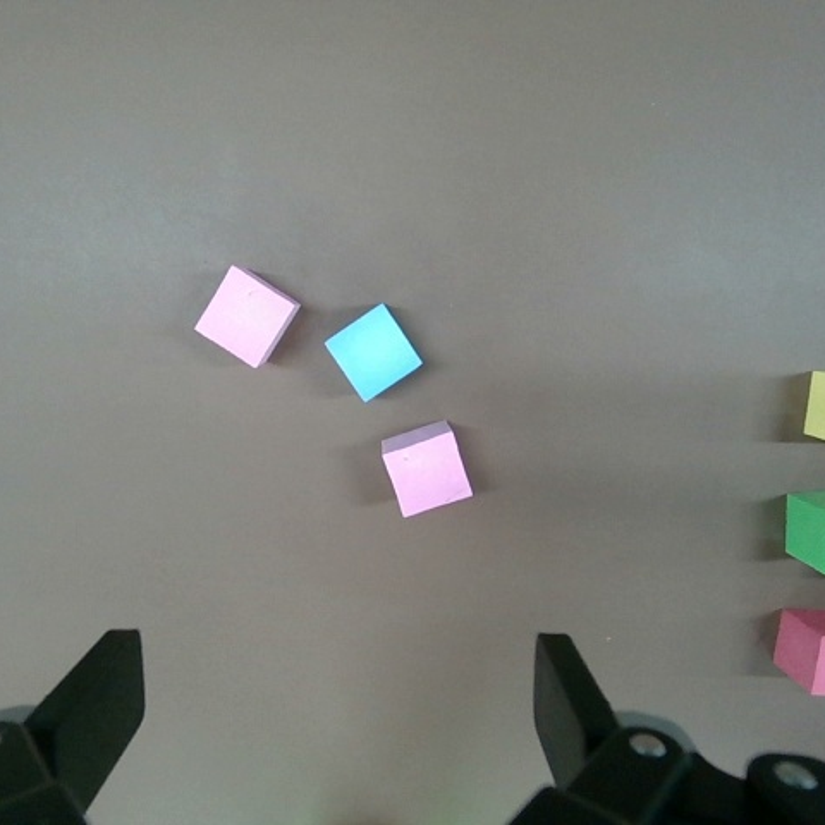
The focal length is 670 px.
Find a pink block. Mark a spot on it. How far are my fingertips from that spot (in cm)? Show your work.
Where the fingertips would meet: at (338, 671), depth ≈ 16.4 cm
Pink block: at (246, 318), depth ≈ 55.0 cm
Forward = object depth - fingertip depth = 55.0 - 16.4 = 38.6 cm
Right of the fingertips ≈ -10.0 cm
Down from the fingertips ≈ -14.6 cm
Straight-line distance = √(forward² + right² + down²) = √(38.6² + (-10.0)² + (-14.6)²) = 42.5 cm
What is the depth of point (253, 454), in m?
0.628
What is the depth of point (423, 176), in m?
0.585
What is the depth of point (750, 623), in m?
0.664
